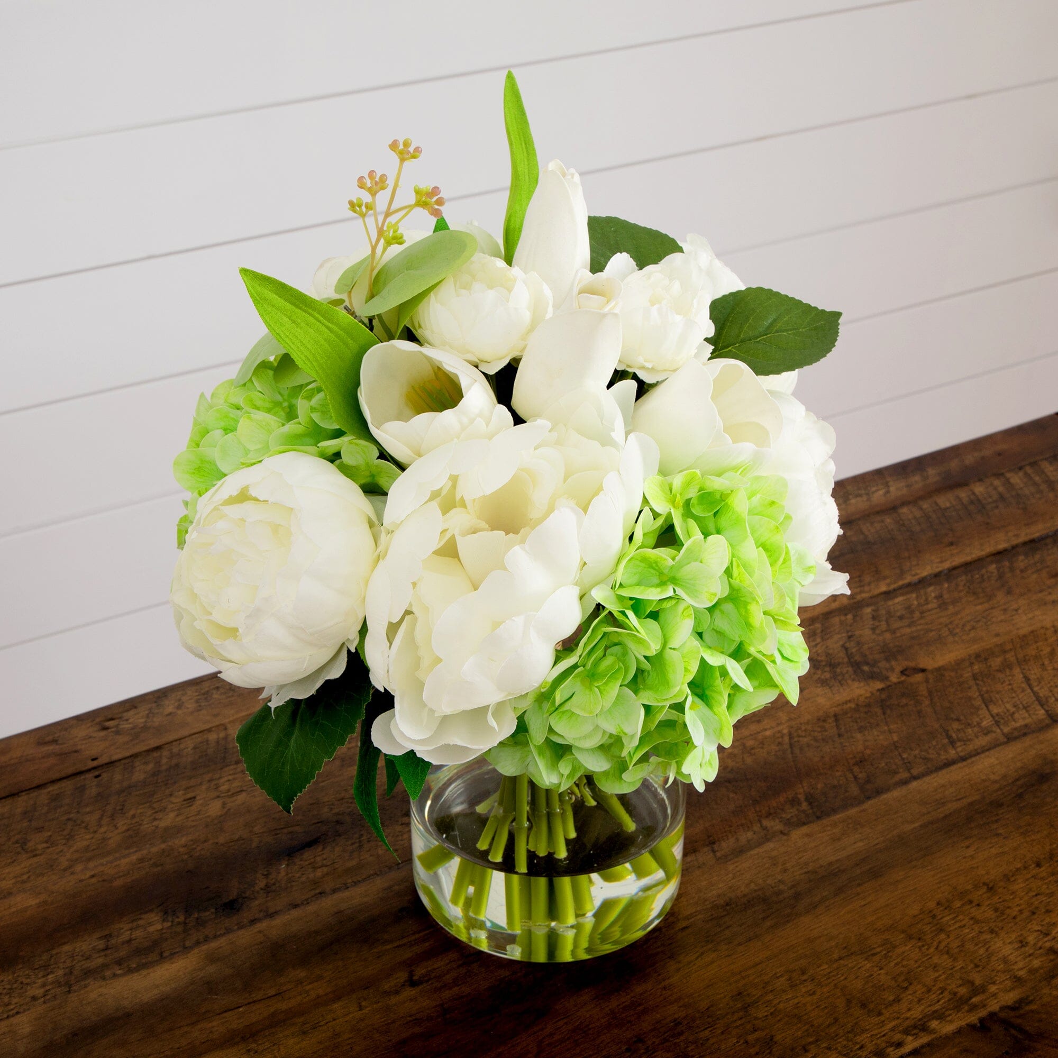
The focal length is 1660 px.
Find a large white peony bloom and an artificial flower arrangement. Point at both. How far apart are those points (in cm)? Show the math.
Large white peony bloom: at (498, 561), depth ≈ 57.6 cm
Artificial flower arrangement: at (514, 544), depth ≈ 57.6 cm
Offset across the image ≈ 0.8 cm
Depth offset = 57.6 - 57.6 = 0.0 cm
Distance = √(offset across the image² + depth offset²) = √(0.8² + 0.0²) = 0.8 cm
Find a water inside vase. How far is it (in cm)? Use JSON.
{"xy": [549, 883], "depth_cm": 72.0}
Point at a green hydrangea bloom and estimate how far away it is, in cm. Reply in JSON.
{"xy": [674, 640], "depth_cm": 58.9}
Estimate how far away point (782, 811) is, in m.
0.828
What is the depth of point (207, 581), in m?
0.592
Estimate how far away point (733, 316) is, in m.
0.683
